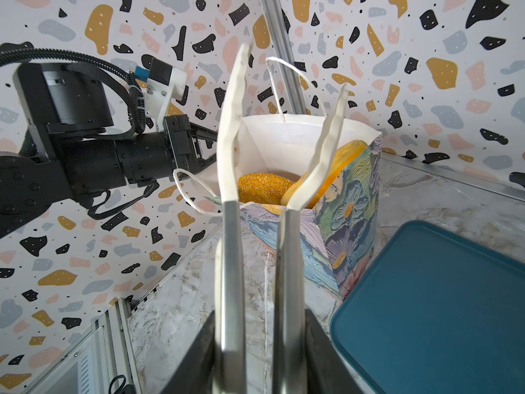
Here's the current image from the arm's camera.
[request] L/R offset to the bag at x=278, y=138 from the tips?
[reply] 1.2 inches to the right.
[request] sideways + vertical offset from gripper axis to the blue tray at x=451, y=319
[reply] 10.9 inches to the right / 8.1 inches down.
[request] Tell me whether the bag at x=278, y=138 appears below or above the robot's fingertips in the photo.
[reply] Above.
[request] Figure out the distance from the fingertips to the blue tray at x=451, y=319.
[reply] 14.7 inches.
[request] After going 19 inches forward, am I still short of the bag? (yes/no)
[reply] No.
